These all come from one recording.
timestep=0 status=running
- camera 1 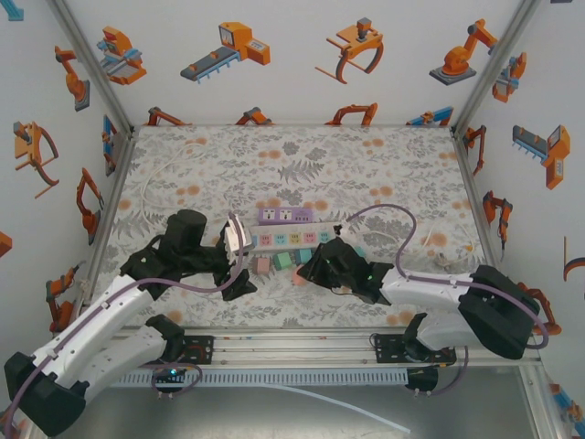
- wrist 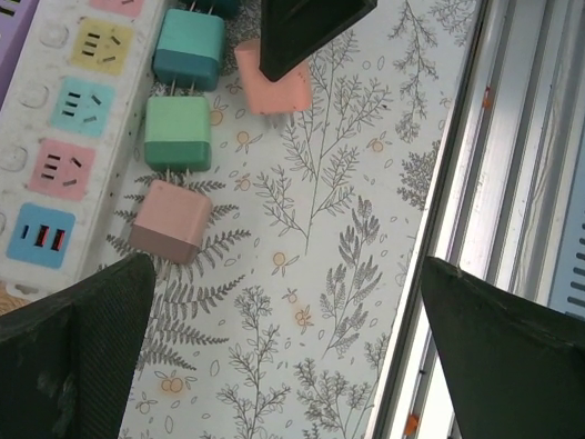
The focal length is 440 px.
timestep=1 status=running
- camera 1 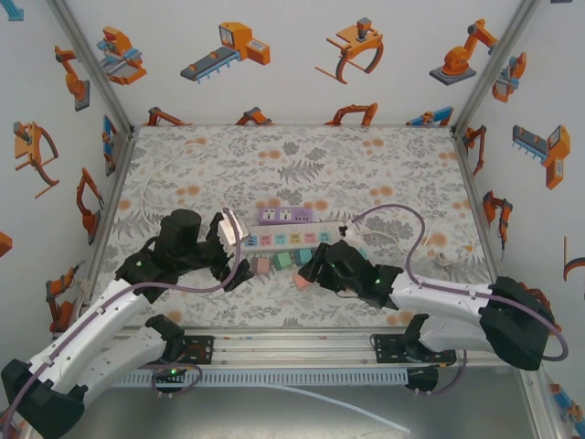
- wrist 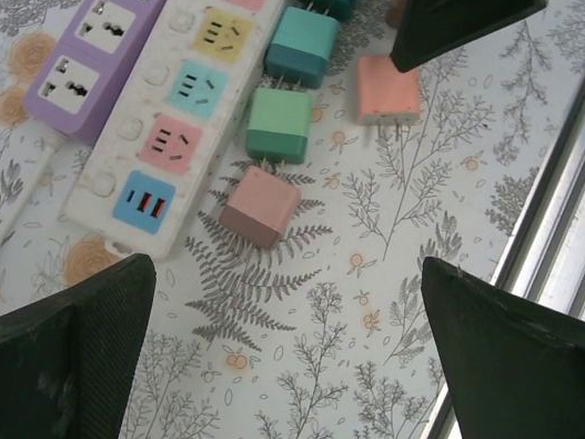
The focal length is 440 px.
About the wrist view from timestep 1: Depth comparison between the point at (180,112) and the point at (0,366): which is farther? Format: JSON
{"result": "point at (180,112)"}
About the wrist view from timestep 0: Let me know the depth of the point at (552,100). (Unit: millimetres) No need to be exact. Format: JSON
{"result_mm": 331}
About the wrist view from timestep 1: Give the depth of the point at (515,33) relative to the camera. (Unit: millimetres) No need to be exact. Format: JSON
{"result_mm": 322}
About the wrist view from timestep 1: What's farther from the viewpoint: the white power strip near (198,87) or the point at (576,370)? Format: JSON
{"result": "white power strip near (198,87)"}
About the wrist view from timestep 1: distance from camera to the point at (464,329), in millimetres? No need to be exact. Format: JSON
{"result_mm": 112}
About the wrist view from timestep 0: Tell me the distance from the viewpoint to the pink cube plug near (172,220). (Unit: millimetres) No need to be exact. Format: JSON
{"result_mm": 269}
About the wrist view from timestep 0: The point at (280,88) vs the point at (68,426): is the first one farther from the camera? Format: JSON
{"result": true}
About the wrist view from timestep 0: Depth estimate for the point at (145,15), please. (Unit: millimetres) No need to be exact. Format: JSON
{"result_mm": 279}
